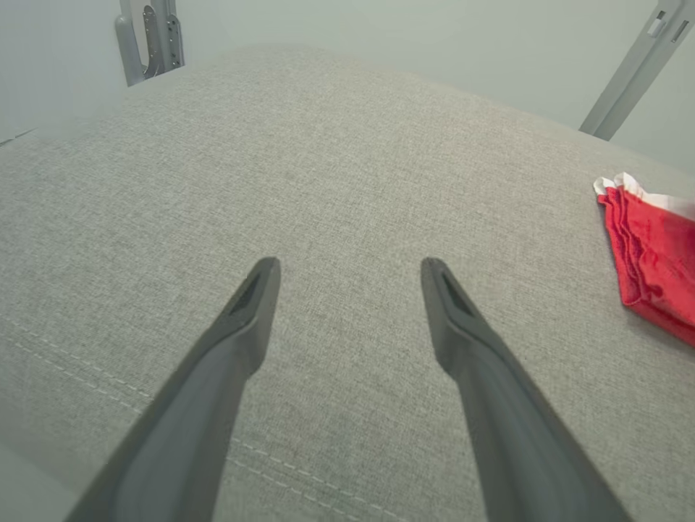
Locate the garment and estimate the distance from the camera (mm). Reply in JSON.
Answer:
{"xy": [672, 291], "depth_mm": 198}

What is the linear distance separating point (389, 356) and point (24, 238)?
0.204 m

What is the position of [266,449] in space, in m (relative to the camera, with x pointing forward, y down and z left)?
(0.147, 0.078, 0.033)

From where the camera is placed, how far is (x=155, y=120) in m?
0.263

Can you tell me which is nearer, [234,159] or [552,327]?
[552,327]

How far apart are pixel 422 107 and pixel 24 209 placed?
33.1 cm

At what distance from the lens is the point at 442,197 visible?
0.821ft

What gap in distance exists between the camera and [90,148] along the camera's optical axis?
0.229 m

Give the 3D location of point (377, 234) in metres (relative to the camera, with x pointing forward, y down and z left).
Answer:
(0.218, -0.016, -0.019)

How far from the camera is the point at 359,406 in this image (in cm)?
16.1

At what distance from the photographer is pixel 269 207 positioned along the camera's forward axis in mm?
217

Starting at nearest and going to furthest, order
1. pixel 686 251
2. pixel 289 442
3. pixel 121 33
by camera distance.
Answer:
pixel 289 442 < pixel 686 251 < pixel 121 33

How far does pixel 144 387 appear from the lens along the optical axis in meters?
0.155

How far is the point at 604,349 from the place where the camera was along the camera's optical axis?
0.193 m

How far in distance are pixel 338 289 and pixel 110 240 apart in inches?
4.99

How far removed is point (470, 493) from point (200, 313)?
14.4 cm

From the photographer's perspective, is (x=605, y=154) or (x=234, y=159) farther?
(x=605, y=154)

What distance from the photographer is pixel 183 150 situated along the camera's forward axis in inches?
9.45
